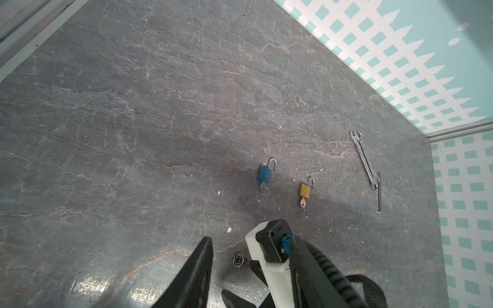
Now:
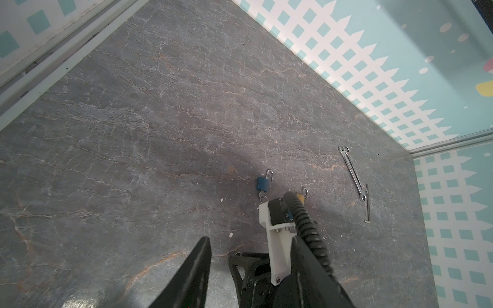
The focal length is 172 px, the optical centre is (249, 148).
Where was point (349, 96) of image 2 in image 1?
[363, 74]
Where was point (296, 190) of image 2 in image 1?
[302, 180]
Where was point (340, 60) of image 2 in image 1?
[355, 32]
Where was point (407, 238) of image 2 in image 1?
[419, 228]
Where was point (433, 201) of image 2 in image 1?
[450, 189]
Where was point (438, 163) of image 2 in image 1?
[458, 148]
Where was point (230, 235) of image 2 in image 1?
[228, 230]
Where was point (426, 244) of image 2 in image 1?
[439, 234]
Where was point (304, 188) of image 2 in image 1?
[310, 177]
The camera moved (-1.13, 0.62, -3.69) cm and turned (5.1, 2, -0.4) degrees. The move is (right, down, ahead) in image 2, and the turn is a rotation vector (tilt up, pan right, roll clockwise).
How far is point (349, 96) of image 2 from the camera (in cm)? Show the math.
In image 1: (363, 74)
Lens distortion: small
Corrected for the turn = (363, 74) rotated by (-5.1, -2, 0.4) degrees = (351, 94)
Shift in x = 351 - 349 = 2 px, too small to triangulate
Depth by eye ~ 70.1 cm
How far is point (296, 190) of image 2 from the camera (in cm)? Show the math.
In image 1: (302, 180)
Lens distortion: small
Corrected for the turn = (302, 180) rotated by (-5.1, -2, 0.4) degrees = (296, 196)
Shift in y = 196 - 190 = 6 px, too small to triangulate
Depth by eye ~ 41.4 cm
